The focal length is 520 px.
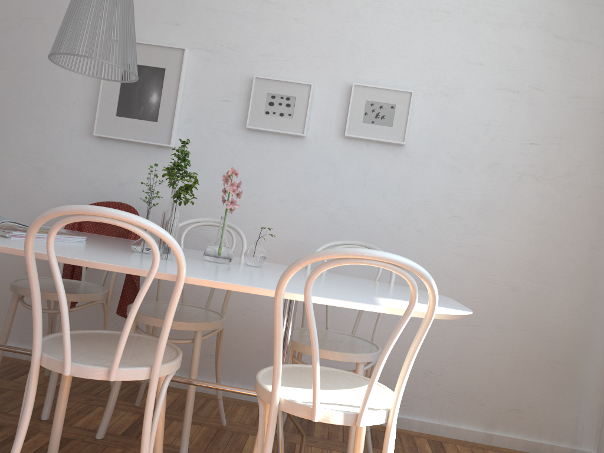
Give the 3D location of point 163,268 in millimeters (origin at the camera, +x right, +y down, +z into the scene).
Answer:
(-382, 91, 1439)

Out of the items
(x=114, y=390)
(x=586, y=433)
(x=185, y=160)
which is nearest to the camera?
(x=185, y=160)

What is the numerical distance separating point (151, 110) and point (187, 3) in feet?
1.97

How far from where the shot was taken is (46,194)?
9.33 ft

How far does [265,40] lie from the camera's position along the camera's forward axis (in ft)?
9.02

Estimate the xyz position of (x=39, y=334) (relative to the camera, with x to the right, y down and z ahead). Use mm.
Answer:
(-674, 253, 1344)

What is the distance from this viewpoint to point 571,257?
2635mm

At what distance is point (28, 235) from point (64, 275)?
1.49 metres

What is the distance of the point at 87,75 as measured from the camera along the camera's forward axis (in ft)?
6.31

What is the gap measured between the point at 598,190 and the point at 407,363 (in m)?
1.87

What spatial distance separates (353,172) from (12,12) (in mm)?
2053

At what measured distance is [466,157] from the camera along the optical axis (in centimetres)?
267

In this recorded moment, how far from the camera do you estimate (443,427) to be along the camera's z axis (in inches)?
105

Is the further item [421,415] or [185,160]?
[421,415]

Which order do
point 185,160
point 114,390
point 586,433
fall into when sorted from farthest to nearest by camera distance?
point 586,433, point 114,390, point 185,160

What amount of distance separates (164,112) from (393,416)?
6.67 ft

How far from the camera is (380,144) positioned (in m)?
2.70

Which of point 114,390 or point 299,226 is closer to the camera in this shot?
point 114,390

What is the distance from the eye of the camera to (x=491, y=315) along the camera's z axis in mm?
2666

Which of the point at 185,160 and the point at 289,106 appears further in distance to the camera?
the point at 289,106

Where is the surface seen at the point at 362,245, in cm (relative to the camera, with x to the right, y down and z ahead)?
(27, 4, 238)

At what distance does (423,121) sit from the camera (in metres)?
2.69

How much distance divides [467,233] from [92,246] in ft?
5.92
